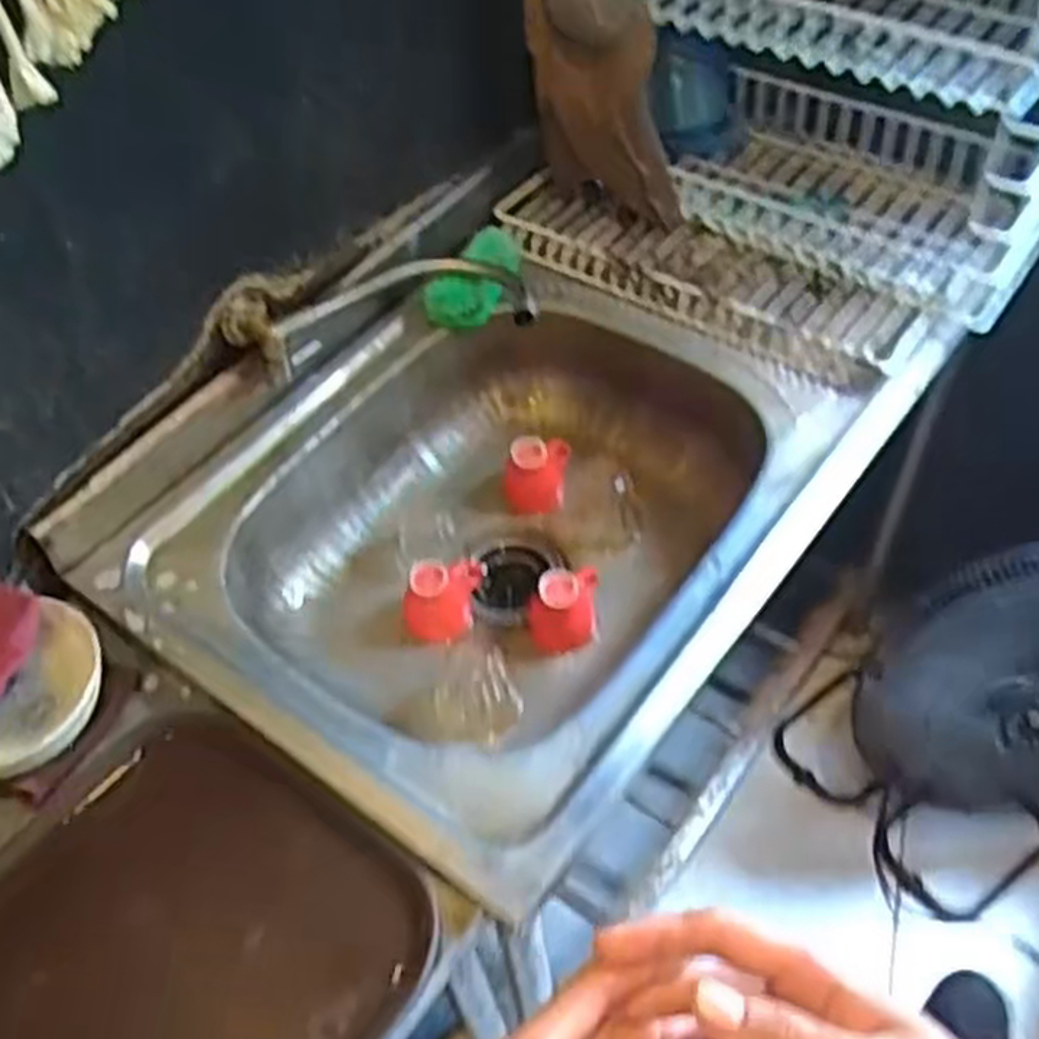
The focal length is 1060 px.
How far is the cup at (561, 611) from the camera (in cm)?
98.3
